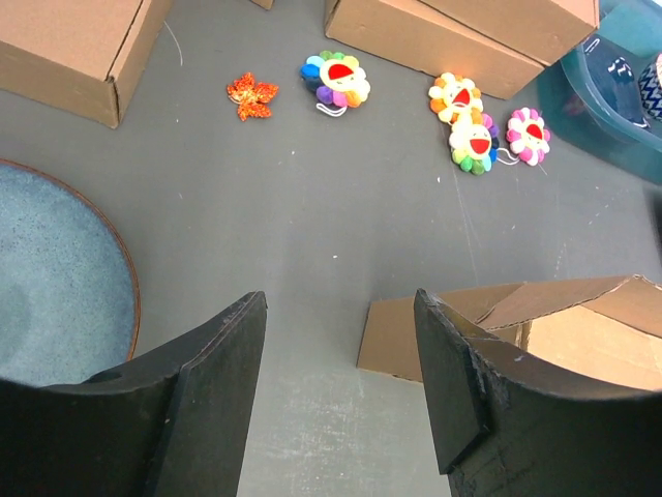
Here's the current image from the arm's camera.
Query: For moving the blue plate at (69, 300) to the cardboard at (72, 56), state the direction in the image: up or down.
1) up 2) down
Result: 1
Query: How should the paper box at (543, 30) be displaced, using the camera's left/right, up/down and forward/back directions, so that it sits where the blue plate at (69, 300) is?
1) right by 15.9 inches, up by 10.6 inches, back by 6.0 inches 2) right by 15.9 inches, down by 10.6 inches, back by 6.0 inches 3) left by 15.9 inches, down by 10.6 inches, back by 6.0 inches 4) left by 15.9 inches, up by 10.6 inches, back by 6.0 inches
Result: 3
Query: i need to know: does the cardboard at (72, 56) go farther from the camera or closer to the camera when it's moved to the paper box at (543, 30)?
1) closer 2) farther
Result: 2
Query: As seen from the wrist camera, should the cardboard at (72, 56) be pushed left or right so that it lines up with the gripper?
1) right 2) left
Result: 1
